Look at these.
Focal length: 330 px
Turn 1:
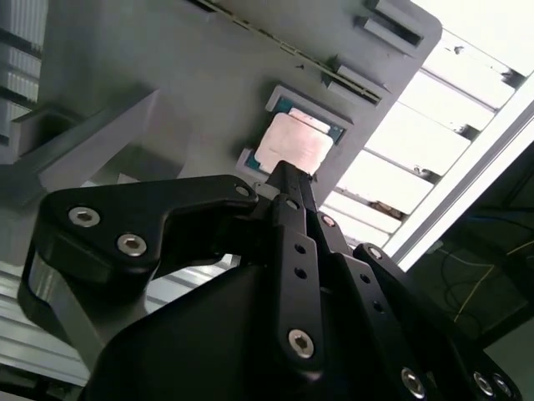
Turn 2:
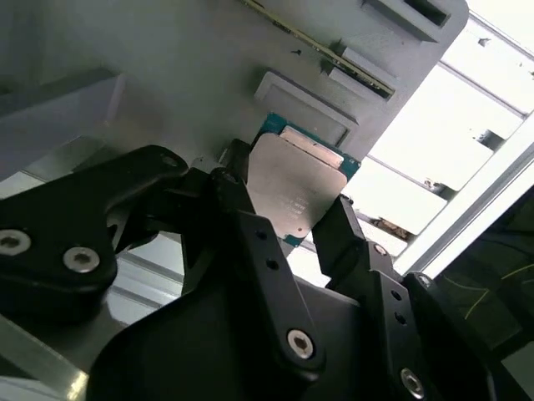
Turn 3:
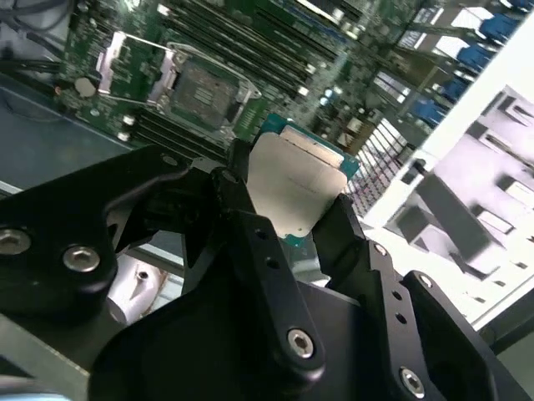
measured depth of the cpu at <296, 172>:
14.2 centimetres
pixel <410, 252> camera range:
46.4 centimetres
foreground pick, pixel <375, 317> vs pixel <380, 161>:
Pixel <375, 317>
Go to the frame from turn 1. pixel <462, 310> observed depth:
148.0 centimetres
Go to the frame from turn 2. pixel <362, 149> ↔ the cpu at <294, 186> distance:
7.1 centimetres
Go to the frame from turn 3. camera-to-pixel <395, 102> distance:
25.9 centimetres
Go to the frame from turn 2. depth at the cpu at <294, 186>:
14.6 centimetres
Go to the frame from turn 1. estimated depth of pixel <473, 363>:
8.4 centimetres
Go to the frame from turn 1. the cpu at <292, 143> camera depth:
21.9 centimetres
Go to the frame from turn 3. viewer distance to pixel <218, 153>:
38.0 centimetres
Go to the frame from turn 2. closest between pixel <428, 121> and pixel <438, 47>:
Pixel <438, 47>
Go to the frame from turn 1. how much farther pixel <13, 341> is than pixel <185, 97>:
17.1 centimetres
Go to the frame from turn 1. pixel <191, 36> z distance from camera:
20.2 centimetres
